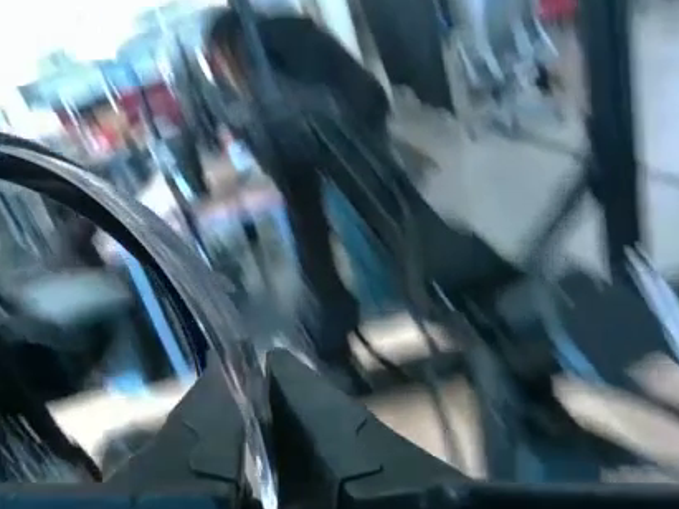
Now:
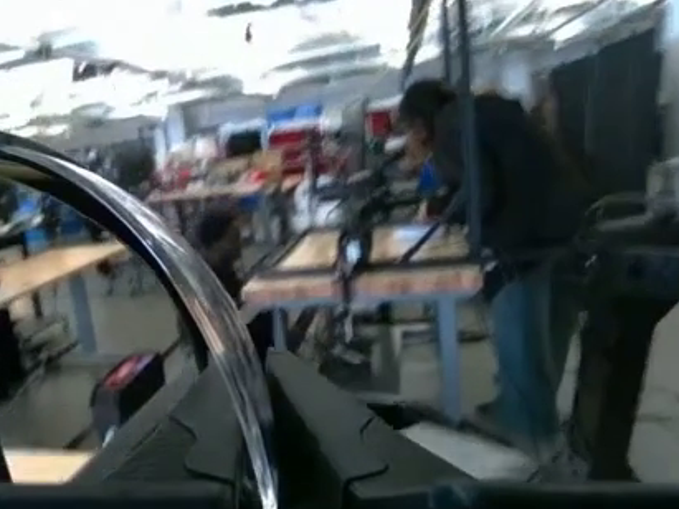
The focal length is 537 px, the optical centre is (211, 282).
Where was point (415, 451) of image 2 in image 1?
on the gripper
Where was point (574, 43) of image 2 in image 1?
out of view
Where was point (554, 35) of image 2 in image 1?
out of view
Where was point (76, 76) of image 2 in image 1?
out of view
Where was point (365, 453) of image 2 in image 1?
on the gripper
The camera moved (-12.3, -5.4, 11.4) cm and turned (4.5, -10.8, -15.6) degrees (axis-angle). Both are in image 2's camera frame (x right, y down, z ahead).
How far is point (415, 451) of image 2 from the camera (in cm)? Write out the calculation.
In image 1: it moves with the camera, so can't triangulate
Depth ≈ 6.6 cm
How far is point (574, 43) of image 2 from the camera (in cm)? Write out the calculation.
In image 1: out of view, so can't triangulate
Depth ≈ 417.2 cm
